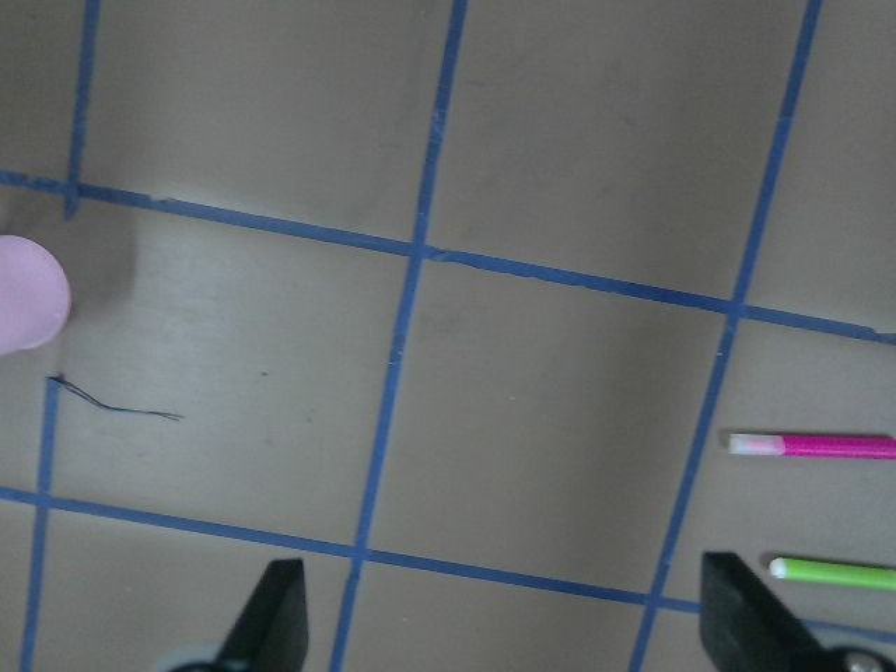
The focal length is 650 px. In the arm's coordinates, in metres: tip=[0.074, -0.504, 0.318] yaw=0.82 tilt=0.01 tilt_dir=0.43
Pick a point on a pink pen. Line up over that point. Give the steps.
Pink pen: pixel (745, 444)
Where the gripper would land: (462, 362)
Gap right in the image ≈ 0.211 m
Gap up in the image ≈ -0.067 m
Image right, in the arm's axes = (cos(yaw), sin(yaw)) = (cos(0.82), sin(0.82)) = (0.682, 0.731)
Image up, in the arm's axes = (-sin(yaw), cos(yaw)) = (-0.731, 0.682)
Move = gap right × image right + gap up × image up = 0.211 × (0.682, 0.731) + (-0.067) × (-0.731, 0.682) = (0.193, 0.109) m
Goal = tip + move = (0.074, -0.504) + (0.193, 0.109) = (0.267, -0.395) m
Length of the move = √(0.193² + 0.109²) = 0.222 m
Lined up before the move (within 0.02 m)? 0.222 ≥ 0.02, so no
